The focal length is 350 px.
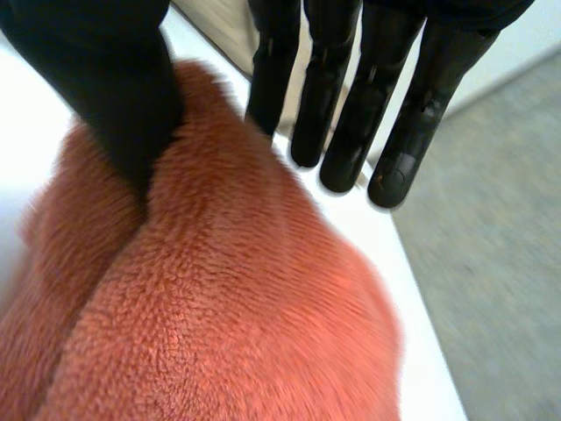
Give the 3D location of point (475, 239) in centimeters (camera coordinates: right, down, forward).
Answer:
(37.7, 6.0, 65.4)

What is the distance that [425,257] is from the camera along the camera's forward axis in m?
0.703

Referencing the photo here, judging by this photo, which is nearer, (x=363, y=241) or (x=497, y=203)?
(x=363, y=241)

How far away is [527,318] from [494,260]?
107mm

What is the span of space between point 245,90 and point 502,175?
0.536 metres

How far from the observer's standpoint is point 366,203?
0.667 meters

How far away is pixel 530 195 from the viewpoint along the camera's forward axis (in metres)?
0.623

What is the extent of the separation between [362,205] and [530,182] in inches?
12.40

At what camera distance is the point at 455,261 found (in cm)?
66.0

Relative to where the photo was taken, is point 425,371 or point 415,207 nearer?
point 425,371

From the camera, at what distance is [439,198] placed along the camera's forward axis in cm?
73.6

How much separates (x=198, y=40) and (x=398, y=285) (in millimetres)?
476

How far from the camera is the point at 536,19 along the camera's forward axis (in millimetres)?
650

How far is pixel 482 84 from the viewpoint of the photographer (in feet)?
2.449

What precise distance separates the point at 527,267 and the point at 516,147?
9.58 inches

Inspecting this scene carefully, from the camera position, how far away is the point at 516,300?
570 millimetres

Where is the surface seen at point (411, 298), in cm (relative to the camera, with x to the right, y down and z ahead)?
(23.7, 16.1, 60.7)

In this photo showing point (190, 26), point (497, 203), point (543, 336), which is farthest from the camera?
point (497, 203)

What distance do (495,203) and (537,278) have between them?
0.157 meters

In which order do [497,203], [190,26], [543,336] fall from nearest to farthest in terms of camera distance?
[190,26] < [543,336] < [497,203]

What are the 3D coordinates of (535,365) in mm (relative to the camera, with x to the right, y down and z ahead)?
(393, 240, 521)

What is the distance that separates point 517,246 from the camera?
60.2cm
